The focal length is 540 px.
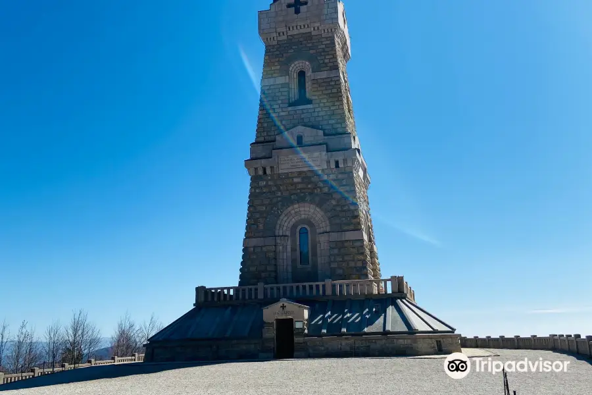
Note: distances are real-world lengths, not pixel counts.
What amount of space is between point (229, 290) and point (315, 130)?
10.5 metres

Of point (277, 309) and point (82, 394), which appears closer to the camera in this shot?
point (82, 394)

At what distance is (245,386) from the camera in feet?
50.7

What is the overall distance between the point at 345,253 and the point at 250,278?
5433 millimetres

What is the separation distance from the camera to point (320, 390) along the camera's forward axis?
46.7ft

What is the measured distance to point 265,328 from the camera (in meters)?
24.6

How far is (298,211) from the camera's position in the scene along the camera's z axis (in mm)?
30531

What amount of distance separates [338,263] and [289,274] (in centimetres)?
290

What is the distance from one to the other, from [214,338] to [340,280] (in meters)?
7.38

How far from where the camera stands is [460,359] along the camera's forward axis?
20.2 metres

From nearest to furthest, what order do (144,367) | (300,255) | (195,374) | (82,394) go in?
(82,394) < (195,374) < (144,367) < (300,255)

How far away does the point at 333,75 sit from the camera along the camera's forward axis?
32688 millimetres

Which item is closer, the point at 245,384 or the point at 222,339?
the point at 245,384

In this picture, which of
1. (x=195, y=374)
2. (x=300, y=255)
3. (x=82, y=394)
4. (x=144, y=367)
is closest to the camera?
(x=82, y=394)

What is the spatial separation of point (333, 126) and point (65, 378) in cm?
1924

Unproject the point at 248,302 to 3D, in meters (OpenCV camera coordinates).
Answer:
(-2.38, 5.31, 27.50)

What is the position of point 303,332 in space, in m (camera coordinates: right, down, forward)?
(0.34, 6.02, 24.30)

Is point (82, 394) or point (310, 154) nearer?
point (82, 394)

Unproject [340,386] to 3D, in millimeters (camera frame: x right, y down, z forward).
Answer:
(1213, 5166, 14836)

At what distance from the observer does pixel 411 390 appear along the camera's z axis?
548 inches

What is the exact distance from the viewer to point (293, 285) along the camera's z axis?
89.4 feet

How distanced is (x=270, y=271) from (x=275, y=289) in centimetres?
205

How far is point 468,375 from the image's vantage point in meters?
16.6
